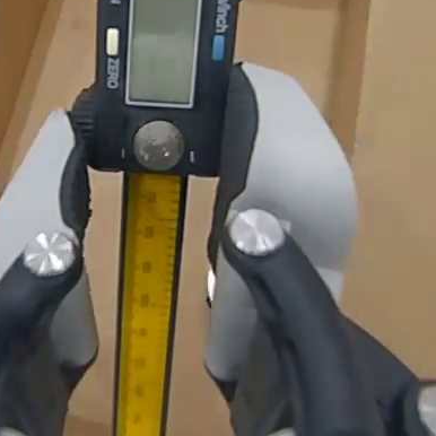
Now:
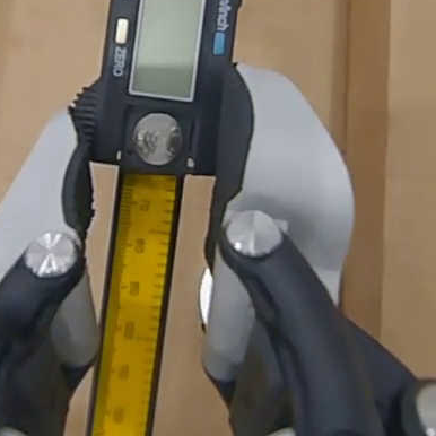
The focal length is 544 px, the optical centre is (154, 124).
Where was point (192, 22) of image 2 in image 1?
moved
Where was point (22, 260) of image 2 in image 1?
on the gripper
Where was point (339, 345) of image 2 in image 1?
on the gripper
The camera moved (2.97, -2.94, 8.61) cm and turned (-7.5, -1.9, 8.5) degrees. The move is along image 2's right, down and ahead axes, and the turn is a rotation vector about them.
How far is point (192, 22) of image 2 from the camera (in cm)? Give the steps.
In image 1: it moved, so can't triangulate
Depth by eye ≈ 12.9 cm
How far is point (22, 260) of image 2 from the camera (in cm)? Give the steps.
In image 1: it moves with the camera, so can't triangulate
Depth by eye ≈ 8.7 cm
